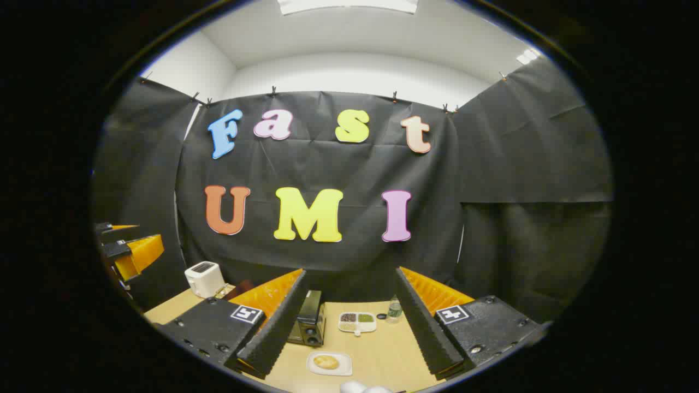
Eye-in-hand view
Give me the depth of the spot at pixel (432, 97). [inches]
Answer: 41.5 in
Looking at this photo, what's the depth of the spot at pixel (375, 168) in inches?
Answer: 36.3 in
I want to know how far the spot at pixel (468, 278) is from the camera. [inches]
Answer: 29.3 in
